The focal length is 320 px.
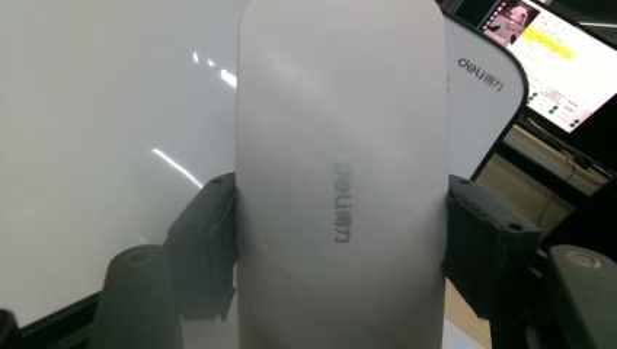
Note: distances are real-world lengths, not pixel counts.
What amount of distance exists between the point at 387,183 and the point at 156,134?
0.533 ft

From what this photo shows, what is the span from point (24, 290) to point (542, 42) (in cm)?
188.5

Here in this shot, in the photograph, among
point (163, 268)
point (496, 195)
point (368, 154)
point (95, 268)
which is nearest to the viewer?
point (163, 268)

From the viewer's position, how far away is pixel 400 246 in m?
0.08

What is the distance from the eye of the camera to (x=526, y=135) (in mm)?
1294

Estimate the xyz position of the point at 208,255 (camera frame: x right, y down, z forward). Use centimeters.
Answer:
(-2.2, 1.8, 7.0)

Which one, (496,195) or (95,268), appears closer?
(95,268)

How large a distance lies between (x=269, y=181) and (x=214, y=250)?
23 mm

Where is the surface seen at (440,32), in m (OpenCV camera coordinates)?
(0.036, -0.039, 0.086)

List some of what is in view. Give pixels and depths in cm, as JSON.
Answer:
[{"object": "lit monitor", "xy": [556, 61], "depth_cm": 143.9}, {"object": "eraser", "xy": [339, 175], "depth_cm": 8.3}]

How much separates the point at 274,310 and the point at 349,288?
0.071 feet

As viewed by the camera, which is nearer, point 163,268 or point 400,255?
point 163,268

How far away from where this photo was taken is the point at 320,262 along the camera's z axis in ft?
0.27

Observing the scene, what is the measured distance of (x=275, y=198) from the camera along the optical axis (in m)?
0.08

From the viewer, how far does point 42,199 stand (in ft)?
0.60

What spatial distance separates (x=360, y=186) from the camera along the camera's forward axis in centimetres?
8.3

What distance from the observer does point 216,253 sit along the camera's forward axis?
7.2 centimetres

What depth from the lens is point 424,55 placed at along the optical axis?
0.281 ft
